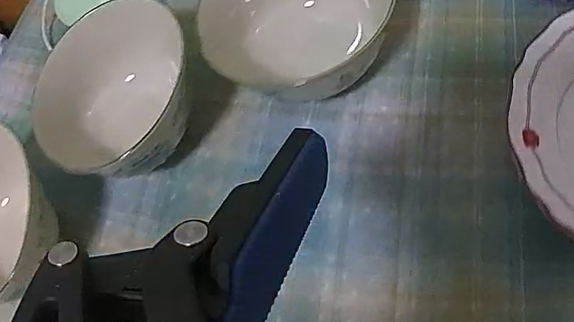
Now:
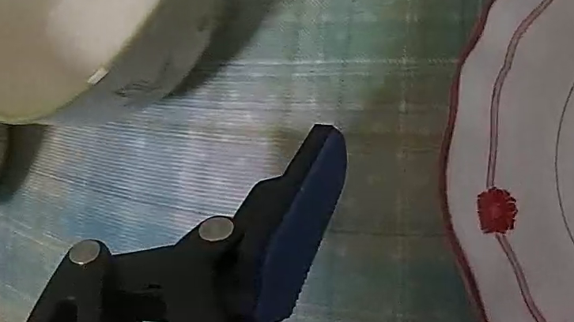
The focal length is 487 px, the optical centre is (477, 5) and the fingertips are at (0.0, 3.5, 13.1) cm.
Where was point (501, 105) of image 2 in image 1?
[531, 97]
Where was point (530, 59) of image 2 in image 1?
[544, 77]
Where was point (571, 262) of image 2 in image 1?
[565, 172]
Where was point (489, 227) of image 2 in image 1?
[528, 144]
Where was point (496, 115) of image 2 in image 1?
[530, 101]
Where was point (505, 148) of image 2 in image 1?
[534, 118]
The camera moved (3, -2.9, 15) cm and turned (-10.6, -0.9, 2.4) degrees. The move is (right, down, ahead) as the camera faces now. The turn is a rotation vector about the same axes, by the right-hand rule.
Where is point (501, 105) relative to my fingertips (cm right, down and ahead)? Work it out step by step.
Same point in image 1: (531, 97)
Lens distortion: small
With the camera's turn undone = (531, 97) rotated by (10.6, 0.9, -2.4) degrees = (540, 3)
Disparity in y = 3 - 105 = -102 px
Pixels from centre = 3 - 5 = -2 px
Depth = (focal length * move down - pixels from centre * move ahead) / disparity = (487 * (-2.9) - (-2) * 15) / (-102) = (-1412.3 - (-30)) / (-102) = -1382.3 / (-102) = 13.6 cm
Right of the camera = (x - centre x) * depth / focal length = (501 - 477) * 13.6 / 487 = 0.7 cm
Down from the camera = (y - centre y) * depth / focal length = (105 - 5) * 13.6 / 487 = 2.8 cm
From the fingertips = (right, down, depth) - fingertips = (0.7, 2.8, 13.6) - (0.0, 3.5, 13.1) = (0.7, -0.7, 0.5) cm
Between the fingers? maybe
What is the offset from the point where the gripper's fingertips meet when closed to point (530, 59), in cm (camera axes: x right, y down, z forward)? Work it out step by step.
Same point in image 1: (544, 77)
Lens distortion: small
With the camera's turn undone = (544, 77) rotated by (10.6, 0.9, -2.4) degrees = (552, -17)
Disparity in y = -17 - 59 = -76 px
Pixels from centre = -17 - 5 = -22 px
Depth = (focal length * move down - pixels from centre * move ahead) / disparity = (487 * (-2.9) - (-22) * 15) / (-76) = (-1412.3 - (-330)) / (-76) = -1082.3 / (-76) = 14.2 cm
Right of the camera = (x - centre x) * depth / focal length = (530 - 477) * 14.2 / 487 = 1.5 cm
Down from the camera = (y - centre y) * depth / focal length = (59 - 5) * 14.2 / 487 = 1.6 cm
From the fingertips = (right, down, depth) - fingertips = (1.5, 1.6, 14.2) - (0.0, 3.5, 13.1) = (1.5, -1.9, 1.1) cm
Between the fingers? no
